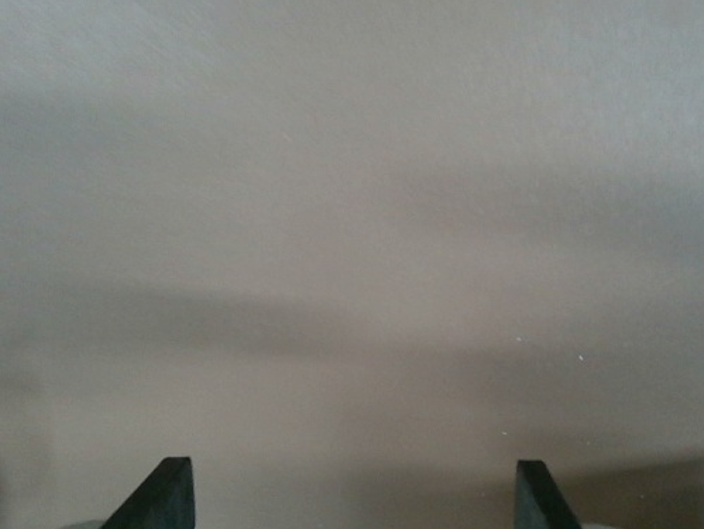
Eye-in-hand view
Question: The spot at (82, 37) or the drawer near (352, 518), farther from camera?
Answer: That's the drawer near (352, 518).

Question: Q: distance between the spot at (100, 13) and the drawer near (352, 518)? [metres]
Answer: roughly 0.285m

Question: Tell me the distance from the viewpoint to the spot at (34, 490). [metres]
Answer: Looks like 0.313m.

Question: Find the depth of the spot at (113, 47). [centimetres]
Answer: The spot at (113, 47) sits about 24.7cm away.

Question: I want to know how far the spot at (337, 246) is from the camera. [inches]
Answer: Close to 10.6in.

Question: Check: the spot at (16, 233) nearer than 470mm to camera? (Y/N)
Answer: Y

